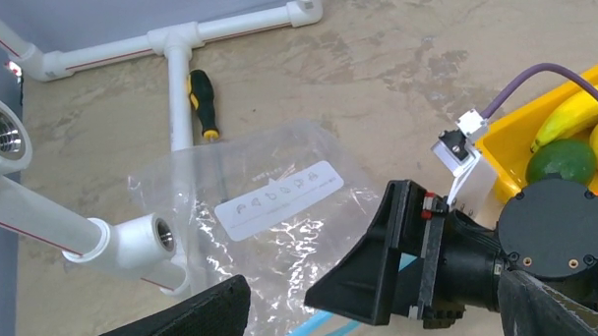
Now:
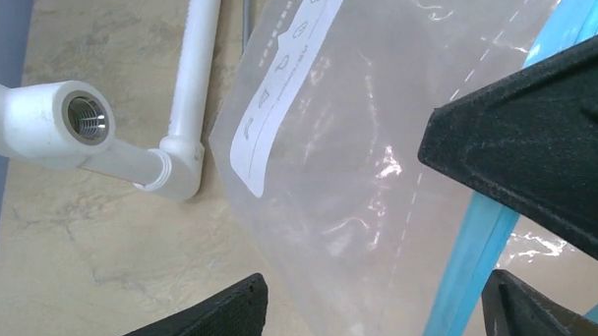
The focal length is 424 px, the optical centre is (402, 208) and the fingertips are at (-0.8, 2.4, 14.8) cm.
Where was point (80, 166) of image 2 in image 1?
[143, 276]
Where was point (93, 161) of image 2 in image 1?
[153, 270]
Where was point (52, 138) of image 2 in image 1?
[152, 249]
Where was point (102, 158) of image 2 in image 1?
[157, 268]
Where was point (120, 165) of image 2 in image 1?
[163, 274]
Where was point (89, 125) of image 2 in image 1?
[164, 239]
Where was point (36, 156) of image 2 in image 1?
[133, 267]
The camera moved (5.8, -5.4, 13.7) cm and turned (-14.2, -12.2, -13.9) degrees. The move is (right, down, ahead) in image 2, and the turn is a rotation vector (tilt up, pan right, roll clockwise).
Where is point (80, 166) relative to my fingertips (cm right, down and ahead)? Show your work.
Match in image 1: (143, 276)
Lens distortion: small
Corrected for the turn = (143, 276) rotated by (14.2, 12.2, 13.9) degrees = (257, 121)
Disparity in x = 257 − 80 = 177 px
Pixels from centre = 257 − 402 = -145 px
Depth = (focal length × move right − pixels from centre × move ahead) ÷ disparity = (424 × 5.8 − (-145) × 13.7) ÷ 177 = (2459.2 − (-1986.5)) ÷ 177 = 4445.7 ÷ 177 = 25.1 cm
Right of the camera ≈ -19.4 cm
Down from the camera ≈ -2.5 cm
From the fingertips = (right, down, depth) − fingertips = (-19.4, -2.5, 25.1) − (-0.8, 2.4, 14.8) = (-18.6, -4.9, 10.3) cm
Would the fingertips close on that exact spot? no
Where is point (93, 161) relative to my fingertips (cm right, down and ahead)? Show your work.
Match in image 1: (153, 270)
Lens distortion: small
Corrected for the turn = (153, 270) rotated by (14.2, 12.2, 13.9) degrees = (266, 118)
Disparity in x = 266 − 93 = 173 px
Pixels from centre = 266 − 402 = -136 px
Depth = (focal length × move right − pixels from centre × move ahead) ÷ disparity = (424 × 5.8 − (-136) × 13.7) ÷ 173 = (2459.2 − (-1863.2)) ÷ 173 = 4322.4 ÷ 173 = 25.0 cm
Right of the camera ≈ -18.5 cm
Down from the camera ≈ -2.8 cm
From the fingertips = (right, down, depth) − fingertips = (-18.5, -2.8, 25.0) − (-0.8, 2.4, 14.8) = (-17.7, -5.2, 10.2) cm
Would the fingertips close on that exact spot? no
